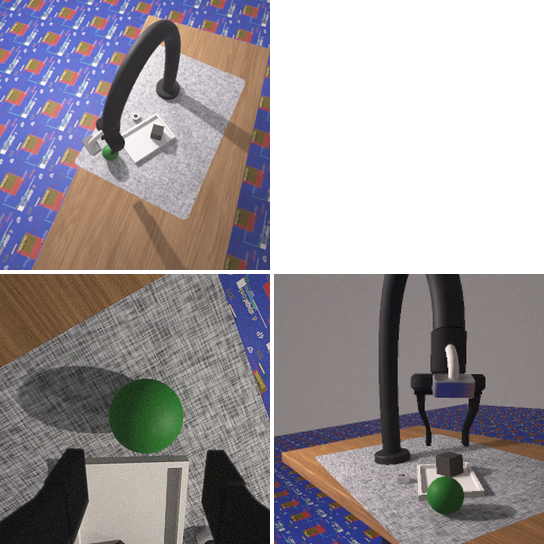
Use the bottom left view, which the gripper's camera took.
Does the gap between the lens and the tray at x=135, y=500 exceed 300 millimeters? no
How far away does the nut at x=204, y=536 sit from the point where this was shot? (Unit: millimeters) around 226 millimeters
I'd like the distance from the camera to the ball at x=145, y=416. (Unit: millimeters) around 138 millimeters
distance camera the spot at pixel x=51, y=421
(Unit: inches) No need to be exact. around 8 inches
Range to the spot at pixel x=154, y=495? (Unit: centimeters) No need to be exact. around 22 centimeters
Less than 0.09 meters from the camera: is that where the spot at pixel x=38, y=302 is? no
